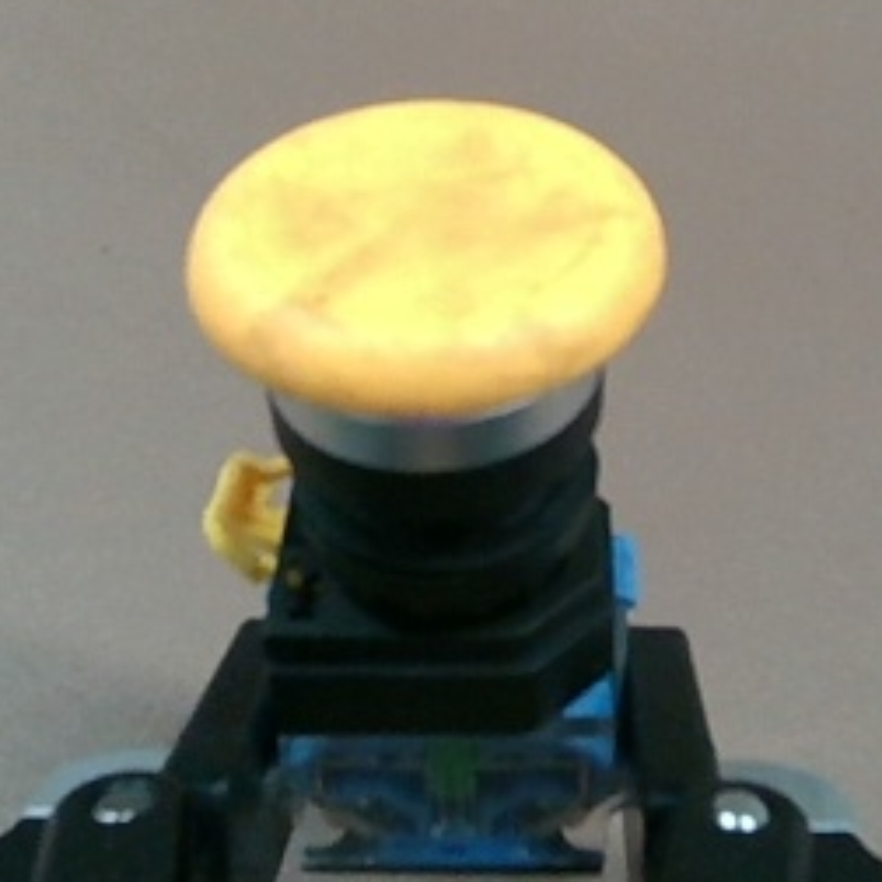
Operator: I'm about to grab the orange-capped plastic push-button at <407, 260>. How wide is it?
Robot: 3.7 cm
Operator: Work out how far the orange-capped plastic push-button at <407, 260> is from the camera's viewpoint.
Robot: 10.4 cm
